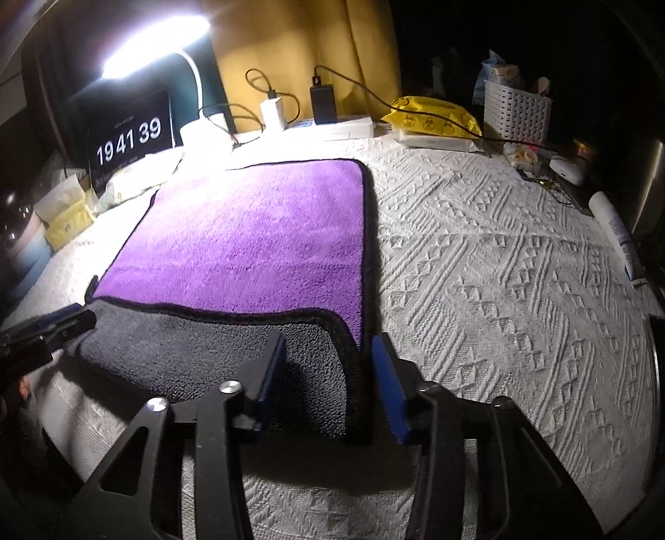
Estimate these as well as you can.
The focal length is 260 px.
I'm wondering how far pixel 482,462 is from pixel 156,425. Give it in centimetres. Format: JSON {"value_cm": 9.8}
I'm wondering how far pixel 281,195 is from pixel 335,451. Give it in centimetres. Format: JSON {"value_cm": 24.1}
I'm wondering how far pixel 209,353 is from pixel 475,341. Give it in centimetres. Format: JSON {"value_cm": 15.7}
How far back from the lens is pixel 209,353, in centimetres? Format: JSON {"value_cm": 13.1}
